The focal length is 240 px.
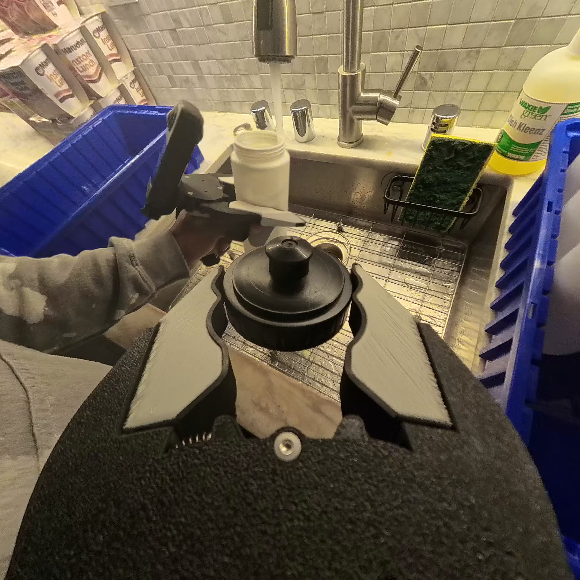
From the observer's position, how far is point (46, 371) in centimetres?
21.8

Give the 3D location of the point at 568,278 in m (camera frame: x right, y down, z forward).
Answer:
(0.225, -0.009, 0.196)

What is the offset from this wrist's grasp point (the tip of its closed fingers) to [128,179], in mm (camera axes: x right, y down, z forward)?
(-290, -184, 284)

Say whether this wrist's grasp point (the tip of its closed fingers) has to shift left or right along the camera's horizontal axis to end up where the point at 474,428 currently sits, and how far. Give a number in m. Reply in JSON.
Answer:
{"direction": "right", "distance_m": 0.045}

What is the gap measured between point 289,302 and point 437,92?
55.1cm

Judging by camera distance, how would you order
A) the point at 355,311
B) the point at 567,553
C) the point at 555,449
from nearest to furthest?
the point at 355,311
the point at 567,553
the point at 555,449

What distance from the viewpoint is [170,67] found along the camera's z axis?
636mm

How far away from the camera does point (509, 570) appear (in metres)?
0.037

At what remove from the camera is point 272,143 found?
0.294m

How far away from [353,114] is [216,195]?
12.71 inches

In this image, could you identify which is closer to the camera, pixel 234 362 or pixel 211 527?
pixel 211 527

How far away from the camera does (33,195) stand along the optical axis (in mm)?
515

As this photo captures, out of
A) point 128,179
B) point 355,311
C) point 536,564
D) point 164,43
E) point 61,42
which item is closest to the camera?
point 536,564

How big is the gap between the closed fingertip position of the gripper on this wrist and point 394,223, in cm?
50.4

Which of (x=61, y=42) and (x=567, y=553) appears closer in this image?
(x=567, y=553)

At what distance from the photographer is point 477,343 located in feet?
0.944

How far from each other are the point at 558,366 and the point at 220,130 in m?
0.769

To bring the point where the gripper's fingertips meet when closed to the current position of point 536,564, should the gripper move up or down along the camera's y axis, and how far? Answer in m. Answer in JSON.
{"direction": "down", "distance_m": 0.060}

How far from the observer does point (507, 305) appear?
26.8 centimetres

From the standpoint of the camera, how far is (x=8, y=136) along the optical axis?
3.031 ft

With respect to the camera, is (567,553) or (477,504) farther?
(567,553)

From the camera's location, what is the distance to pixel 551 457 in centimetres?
23.4

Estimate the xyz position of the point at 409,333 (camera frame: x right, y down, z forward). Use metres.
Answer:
(0.043, 0.015, 0.087)

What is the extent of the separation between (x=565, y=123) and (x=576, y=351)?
0.254 m

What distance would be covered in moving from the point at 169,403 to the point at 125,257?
290 mm

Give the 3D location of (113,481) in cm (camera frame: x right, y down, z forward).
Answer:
(-3.6, 3.9, 4.9)

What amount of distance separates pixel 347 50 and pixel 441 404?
1.675 feet
